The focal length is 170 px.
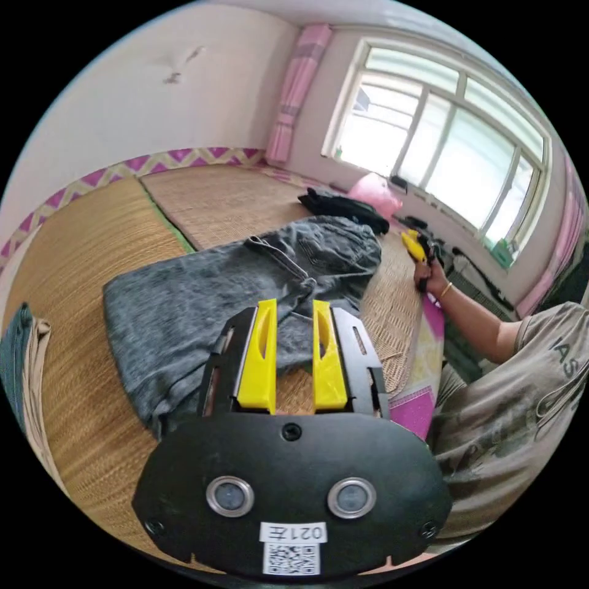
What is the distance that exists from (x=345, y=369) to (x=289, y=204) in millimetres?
867

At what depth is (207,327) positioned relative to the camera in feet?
0.805

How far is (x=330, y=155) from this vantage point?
1448mm

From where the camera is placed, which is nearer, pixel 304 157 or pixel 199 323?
pixel 199 323

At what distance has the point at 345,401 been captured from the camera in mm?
60

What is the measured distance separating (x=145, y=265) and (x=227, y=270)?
0.186 m

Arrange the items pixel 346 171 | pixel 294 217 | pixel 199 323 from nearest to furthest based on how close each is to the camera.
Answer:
pixel 199 323 → pixel 294 217 → pixel 346 171

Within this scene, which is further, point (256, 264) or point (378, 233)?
point (378, 233)

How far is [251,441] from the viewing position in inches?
1.67

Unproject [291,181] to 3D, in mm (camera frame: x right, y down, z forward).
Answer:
(-40, -977, 1251)

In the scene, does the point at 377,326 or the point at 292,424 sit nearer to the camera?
the point at 292,424

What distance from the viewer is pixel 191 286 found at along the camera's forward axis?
11.28 inches

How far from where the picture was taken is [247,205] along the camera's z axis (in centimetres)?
65.9

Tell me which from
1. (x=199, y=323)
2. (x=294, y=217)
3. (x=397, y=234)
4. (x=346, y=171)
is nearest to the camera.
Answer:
(x=199, y=323)

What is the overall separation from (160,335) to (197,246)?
26.0cm

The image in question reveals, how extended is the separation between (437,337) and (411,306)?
12.1 centimetres

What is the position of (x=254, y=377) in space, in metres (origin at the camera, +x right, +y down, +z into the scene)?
(-0.018, 0.034, 0.070)

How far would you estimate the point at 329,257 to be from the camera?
41.5 cm

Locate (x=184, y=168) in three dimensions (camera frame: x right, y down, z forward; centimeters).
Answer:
(-106.5, -125.2, 117.1)

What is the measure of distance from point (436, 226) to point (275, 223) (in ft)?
5.335

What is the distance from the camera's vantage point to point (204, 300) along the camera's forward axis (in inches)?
10.91

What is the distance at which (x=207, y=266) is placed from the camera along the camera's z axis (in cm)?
32.7

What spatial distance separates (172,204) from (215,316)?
2.101 ft
